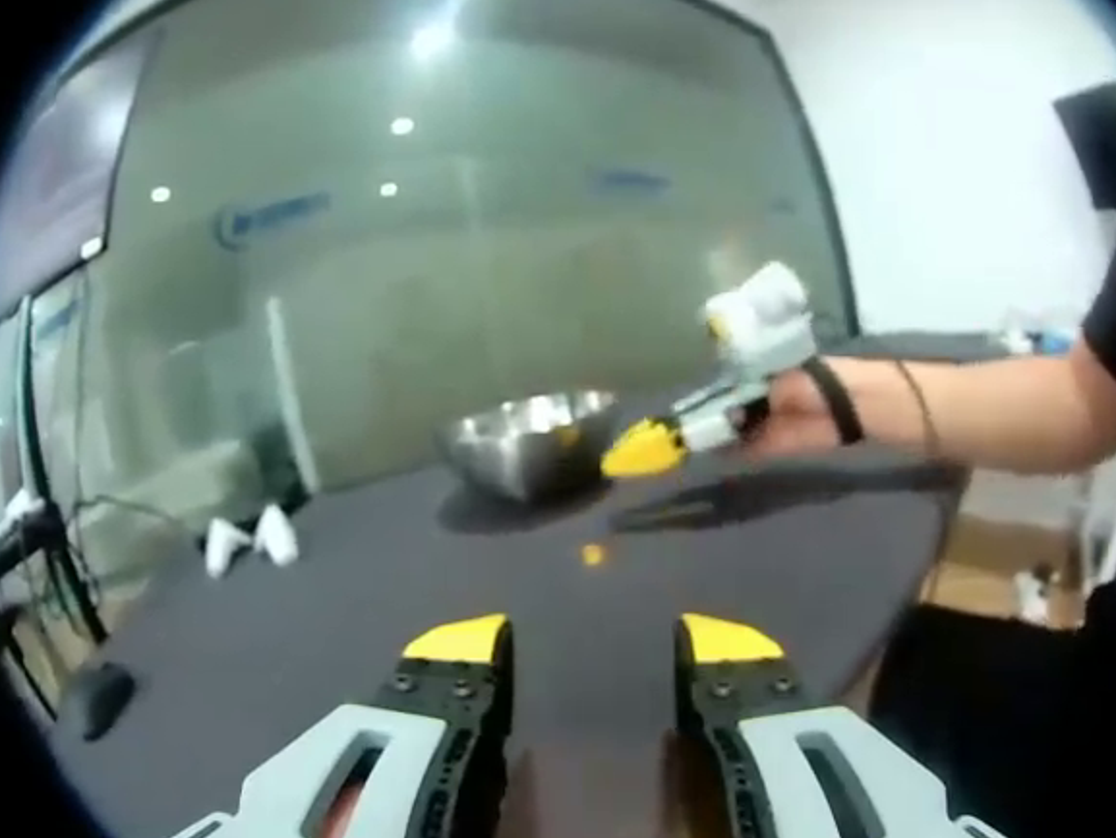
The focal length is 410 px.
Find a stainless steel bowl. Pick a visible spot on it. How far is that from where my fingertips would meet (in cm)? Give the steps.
Where the fingertips would meet: pixel (587, 582), depth ≈ 12.4 cm
Stainless steel bowl: pixel (528, 451), depth ≈ 34.7 cm
Ahead = object depth - fingertip depth = 34.7 - 12.4 = 22.3 cm
Right of the fingertips ≈ -5.4 cm
Down from the fingertips ≈ -2.7 cm
Straight-line distance = √(ahead² + right² + down²) = √(22.3² + (-5.4)² + (-2.7)²) = 23.1 cm
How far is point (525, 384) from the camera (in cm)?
79.9
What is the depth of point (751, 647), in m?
0.08
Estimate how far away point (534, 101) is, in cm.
71.4
